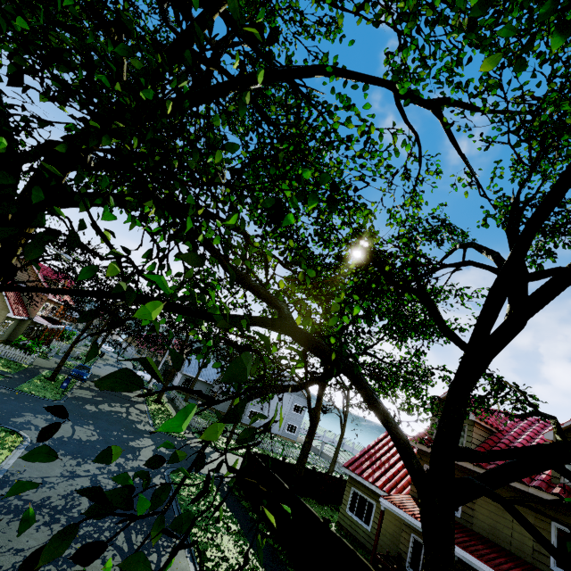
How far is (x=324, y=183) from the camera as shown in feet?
8.14

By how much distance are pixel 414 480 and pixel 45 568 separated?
32.0 ft

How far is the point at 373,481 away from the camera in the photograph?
16.7 m

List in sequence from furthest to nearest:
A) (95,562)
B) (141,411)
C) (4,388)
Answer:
(141,411) > (4,388) > (95,562)

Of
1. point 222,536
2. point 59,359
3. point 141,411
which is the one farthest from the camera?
point 59,359

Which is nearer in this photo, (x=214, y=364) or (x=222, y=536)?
(x=214, y=364)

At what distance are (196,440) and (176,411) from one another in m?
9.29

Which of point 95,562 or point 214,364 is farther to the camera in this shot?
point 95,562

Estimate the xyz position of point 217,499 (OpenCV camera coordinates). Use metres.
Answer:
(-3.61, 11.30, 15.10)

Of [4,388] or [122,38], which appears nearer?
[122,38]

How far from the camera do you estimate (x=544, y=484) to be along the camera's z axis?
10.5m

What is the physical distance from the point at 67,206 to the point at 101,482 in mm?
12312

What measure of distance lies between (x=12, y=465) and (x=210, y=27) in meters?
16.3

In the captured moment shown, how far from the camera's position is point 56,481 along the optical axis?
37.2 feet

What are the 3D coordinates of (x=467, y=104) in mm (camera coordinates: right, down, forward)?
(5694, -5666, 8953)

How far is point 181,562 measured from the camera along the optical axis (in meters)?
9.74

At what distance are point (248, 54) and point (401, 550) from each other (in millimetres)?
22376

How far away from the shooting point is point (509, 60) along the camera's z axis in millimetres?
7328

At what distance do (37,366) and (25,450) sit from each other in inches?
781

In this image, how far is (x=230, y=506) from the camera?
49.8 feet

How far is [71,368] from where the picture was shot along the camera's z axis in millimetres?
33656

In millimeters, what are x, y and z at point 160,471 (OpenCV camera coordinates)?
(-7039, 10445, 16031)

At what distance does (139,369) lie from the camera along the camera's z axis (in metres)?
59.5
